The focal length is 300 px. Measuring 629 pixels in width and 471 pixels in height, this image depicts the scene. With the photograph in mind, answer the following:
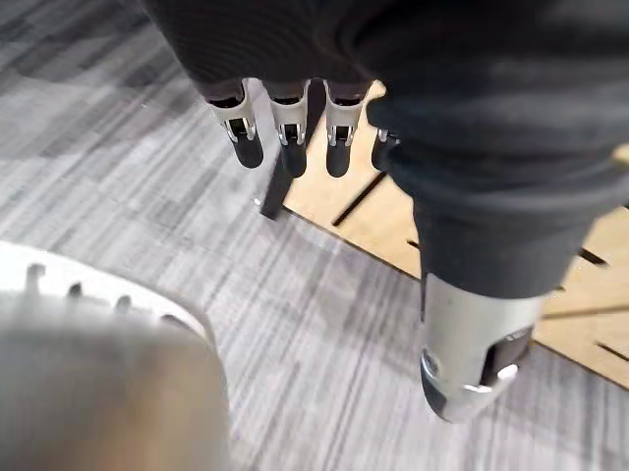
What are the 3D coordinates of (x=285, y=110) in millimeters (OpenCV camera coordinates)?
(-18, -63, 138)

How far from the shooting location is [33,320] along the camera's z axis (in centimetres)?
16.1

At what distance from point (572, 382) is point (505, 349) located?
0.815 ft

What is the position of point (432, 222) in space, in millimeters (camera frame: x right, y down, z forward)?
(23, -5, 62)

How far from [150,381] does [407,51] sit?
19.3 cm

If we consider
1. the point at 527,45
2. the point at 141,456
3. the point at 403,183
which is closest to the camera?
the point at 527,45

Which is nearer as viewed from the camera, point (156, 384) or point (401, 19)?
point (401, 19)

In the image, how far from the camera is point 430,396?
99 millimetres

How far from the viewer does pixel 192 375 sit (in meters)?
0.175

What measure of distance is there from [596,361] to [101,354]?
30.0 centimetres

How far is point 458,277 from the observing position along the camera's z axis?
0.212 feet

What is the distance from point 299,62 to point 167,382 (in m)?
0.176

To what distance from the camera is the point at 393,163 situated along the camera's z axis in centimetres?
6.3

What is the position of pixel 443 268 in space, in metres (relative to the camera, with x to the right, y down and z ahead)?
(0.027, 0.005, 0.066)

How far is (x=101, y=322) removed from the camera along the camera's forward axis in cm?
17.1

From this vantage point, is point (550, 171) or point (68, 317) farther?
point (68, 317)

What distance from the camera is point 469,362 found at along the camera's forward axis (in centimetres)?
7.7

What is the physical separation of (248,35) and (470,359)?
0.309 feet

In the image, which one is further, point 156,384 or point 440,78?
point 156,384

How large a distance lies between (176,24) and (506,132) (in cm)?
7.1

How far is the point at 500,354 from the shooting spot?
0.073 meters

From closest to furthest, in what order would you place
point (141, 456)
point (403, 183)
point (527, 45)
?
1. point (527, 45)
2. point (403, 183)
3. point (141, 456)

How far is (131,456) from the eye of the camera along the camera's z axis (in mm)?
146
